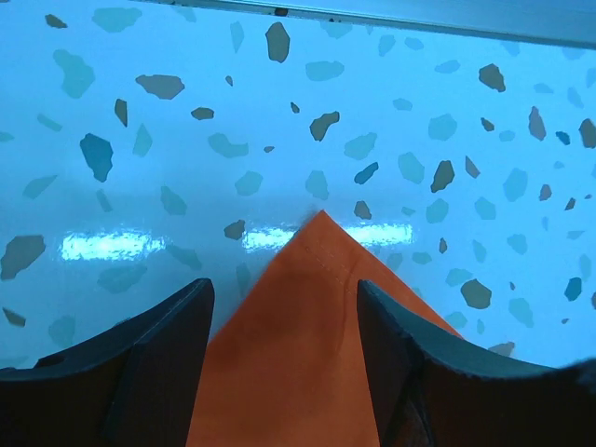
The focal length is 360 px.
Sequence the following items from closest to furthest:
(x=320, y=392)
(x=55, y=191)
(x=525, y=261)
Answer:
1. (x=55, y=191)
2. (x=320, y=392)
3. (x=525, y=261)

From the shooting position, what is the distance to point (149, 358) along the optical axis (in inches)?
3.35

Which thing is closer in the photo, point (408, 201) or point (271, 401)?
point (271, 401)

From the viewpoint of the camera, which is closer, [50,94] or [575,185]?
[50,94]

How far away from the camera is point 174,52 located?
0.170 meters

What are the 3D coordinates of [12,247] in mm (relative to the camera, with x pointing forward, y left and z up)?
(153, 125, -9)

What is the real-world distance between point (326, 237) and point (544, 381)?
0.143 metres

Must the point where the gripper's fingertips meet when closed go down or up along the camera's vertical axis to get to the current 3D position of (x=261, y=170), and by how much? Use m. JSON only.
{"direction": "up", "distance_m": 0.052}

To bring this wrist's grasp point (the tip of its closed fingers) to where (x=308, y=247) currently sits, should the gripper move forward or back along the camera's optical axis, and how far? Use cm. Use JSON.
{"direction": "forward", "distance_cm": 3.3}

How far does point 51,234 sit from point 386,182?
161 mm

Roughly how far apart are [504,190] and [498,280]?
2.09 inches

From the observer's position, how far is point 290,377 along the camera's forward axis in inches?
7.04

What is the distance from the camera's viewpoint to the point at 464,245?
205 mm

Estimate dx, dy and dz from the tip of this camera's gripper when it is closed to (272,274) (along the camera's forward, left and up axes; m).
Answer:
(0.030, 0.007, 0.001)

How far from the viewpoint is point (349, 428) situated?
186 millimetres

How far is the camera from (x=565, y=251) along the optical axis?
222 millimetres

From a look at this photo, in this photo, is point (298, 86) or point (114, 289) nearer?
point (114, 289)

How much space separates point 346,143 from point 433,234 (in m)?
0.069

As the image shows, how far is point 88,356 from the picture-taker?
2.88 inches

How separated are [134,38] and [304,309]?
151 millimetres

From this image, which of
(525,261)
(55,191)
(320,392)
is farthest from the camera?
(525,261)

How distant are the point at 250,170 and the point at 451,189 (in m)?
0.112

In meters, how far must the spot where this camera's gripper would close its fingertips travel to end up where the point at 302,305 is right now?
0.037

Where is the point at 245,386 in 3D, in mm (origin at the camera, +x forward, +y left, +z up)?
(174, 28, -77)

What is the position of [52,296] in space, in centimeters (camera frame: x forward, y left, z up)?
(15.6, 11.0, -3.1)

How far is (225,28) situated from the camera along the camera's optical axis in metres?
0.176

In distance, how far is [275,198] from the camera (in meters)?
0.180
